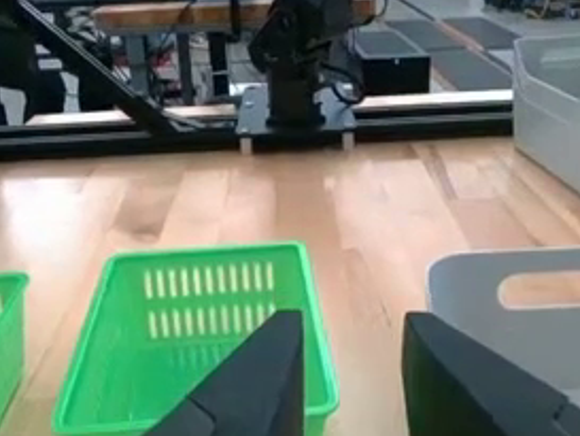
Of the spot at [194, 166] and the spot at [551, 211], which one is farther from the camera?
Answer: spot at [194, 166]
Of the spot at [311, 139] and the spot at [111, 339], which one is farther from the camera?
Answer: spot at [311, 139]
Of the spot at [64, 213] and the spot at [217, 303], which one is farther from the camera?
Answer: spot at [64, 213]
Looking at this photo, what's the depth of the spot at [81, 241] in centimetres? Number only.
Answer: 54.9
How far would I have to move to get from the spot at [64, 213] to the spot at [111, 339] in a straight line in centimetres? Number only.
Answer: 29.3
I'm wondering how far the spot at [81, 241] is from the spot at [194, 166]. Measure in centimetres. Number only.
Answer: 18.6
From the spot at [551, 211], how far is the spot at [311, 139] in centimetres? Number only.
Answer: 26.9
